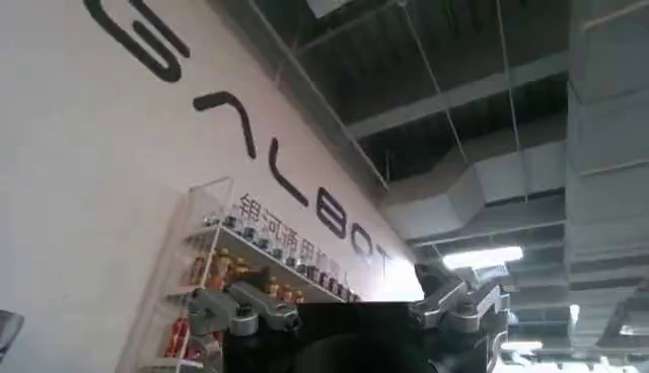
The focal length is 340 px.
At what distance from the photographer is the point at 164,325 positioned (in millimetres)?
1231

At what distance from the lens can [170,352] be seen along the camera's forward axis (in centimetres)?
116.0

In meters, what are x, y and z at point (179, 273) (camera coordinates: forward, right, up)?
(1.291, -0.574, -0.309)

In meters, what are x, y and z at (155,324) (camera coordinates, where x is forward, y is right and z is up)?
(1.208, -0.627, -0.477)

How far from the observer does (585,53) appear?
200.7 centimetres

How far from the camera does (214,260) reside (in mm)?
1289

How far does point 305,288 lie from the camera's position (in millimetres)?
1928

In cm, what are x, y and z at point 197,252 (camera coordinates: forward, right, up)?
(137.5, -53.9, -24.5)

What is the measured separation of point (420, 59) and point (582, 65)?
132.5cm

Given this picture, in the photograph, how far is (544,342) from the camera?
209.14 inches

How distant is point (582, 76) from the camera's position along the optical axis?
211.0 cm

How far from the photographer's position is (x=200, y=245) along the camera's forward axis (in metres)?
1.38

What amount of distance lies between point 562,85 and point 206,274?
10.626 feet

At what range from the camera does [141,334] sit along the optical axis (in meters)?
1.13
